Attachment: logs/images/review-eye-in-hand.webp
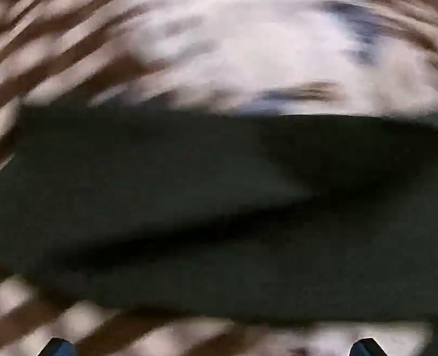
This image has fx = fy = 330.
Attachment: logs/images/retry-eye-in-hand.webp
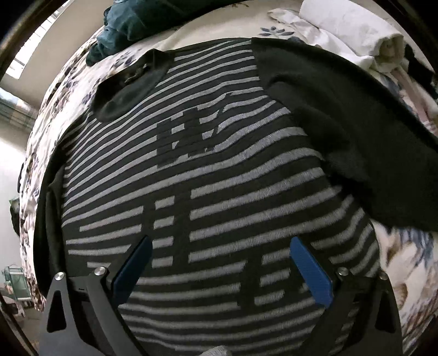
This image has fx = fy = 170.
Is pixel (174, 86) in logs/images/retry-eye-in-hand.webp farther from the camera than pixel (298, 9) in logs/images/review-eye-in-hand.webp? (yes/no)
No.
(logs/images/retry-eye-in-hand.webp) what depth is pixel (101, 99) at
Roughly 229 millimeters.
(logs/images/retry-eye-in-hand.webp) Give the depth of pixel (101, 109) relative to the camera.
Roughly 227 millimeters.
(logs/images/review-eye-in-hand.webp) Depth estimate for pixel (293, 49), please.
Roughly 223 millimeters.
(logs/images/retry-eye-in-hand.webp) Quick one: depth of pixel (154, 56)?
Roughly 212 millimeters.
